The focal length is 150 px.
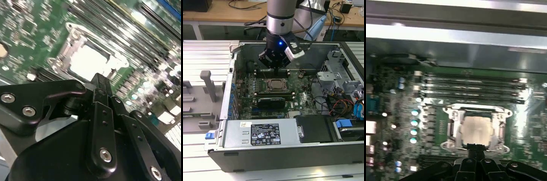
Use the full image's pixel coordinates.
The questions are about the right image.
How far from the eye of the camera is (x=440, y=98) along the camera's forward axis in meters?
0.23

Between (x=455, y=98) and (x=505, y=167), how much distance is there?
0.14 m

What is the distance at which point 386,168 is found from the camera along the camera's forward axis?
0.784ft

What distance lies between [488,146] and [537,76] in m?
0.13

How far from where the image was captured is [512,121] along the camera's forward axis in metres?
0.23

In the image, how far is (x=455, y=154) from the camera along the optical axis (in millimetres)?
231

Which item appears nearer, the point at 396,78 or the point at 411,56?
the point at 411,56

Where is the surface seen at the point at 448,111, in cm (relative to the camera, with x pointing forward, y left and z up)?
(23.1, 1.2, -3.3)

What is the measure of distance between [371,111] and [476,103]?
158 mm

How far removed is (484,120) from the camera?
0.22m

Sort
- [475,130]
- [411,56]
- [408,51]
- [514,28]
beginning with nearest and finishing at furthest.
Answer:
[514,28]
[408,51]
[411,56]
[475,130]

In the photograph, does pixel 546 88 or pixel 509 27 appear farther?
pixel 546 88

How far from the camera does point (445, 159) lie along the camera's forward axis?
0.752 feet

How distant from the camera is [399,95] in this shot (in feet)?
0.78

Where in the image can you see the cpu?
[476, 131]

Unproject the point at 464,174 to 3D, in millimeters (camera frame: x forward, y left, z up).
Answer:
(90, -5, -51)

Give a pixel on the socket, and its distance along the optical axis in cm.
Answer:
(453, 131), 22.6 cm

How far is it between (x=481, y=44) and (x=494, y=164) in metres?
0.09

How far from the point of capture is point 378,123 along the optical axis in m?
0.22
